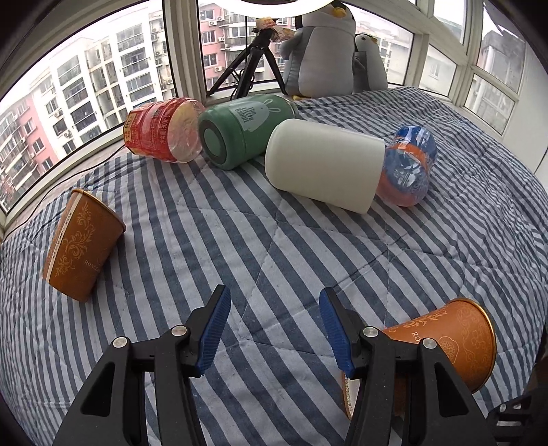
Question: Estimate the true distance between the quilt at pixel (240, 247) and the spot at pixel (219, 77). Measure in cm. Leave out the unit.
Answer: 44.2

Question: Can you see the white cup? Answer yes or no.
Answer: yes

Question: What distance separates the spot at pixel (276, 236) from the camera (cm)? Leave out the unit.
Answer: 18.1

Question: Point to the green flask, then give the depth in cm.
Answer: (243, 130), 19.4 cm

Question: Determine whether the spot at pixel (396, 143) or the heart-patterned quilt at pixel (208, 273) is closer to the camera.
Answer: not in this picture

